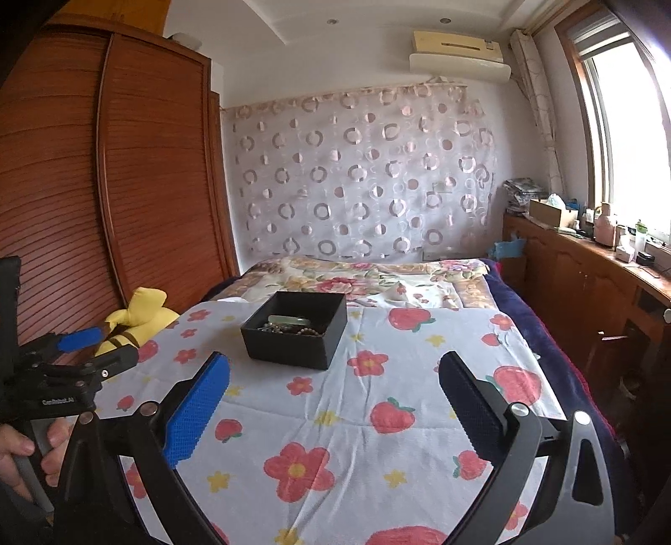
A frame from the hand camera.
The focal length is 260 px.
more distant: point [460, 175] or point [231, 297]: Point [460, 175].
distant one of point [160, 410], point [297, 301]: Point [297, 301].
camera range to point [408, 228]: 2.08 m.
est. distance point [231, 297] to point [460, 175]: 1.89 m.
